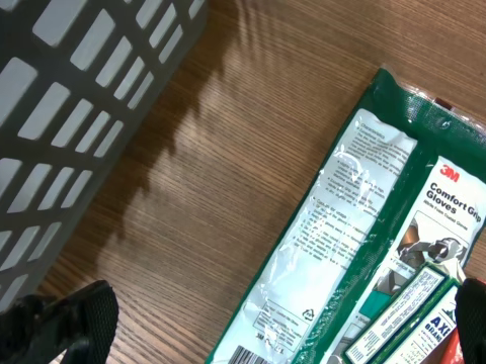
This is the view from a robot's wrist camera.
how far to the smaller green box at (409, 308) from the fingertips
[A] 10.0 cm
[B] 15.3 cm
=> [B]
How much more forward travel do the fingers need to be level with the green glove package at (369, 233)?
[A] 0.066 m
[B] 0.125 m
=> [B]
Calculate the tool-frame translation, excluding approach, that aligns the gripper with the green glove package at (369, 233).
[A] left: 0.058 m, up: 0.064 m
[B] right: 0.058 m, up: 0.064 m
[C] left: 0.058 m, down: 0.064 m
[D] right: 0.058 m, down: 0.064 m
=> [D]
